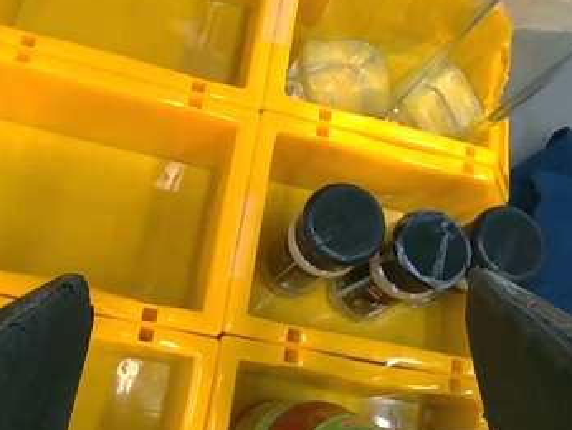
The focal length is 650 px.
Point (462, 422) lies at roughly 37.8 centimetres from the camera.
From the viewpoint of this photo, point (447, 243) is 31.7 centimetres away.
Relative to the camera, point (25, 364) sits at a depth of 11.2 centimetres.
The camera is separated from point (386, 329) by 41.0 centimetres.
